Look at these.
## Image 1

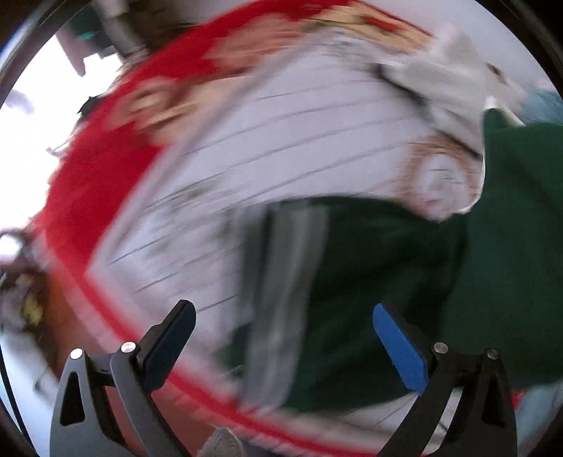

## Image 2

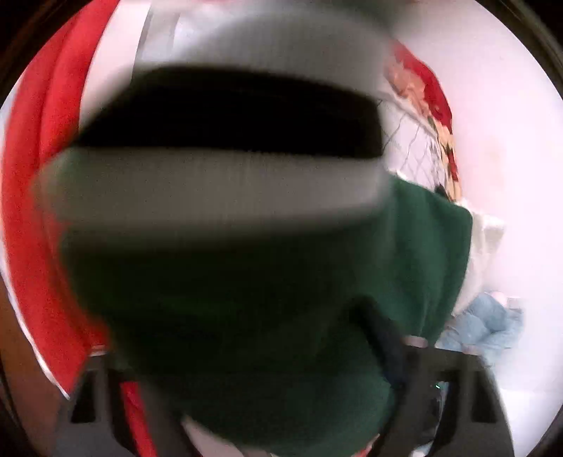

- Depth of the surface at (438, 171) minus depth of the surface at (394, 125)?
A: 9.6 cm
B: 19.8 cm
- B
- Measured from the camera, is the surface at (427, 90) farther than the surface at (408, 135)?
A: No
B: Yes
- B
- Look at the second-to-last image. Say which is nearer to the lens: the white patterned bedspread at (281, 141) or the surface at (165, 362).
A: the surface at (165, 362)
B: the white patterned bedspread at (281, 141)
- A
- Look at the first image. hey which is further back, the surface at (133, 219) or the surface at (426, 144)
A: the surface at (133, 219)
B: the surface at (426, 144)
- B
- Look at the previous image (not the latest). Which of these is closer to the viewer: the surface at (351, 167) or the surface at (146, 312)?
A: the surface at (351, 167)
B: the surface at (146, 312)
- B
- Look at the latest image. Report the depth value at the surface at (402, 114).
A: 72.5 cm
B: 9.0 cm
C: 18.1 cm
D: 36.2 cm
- D
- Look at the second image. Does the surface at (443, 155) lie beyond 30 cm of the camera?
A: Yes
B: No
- A
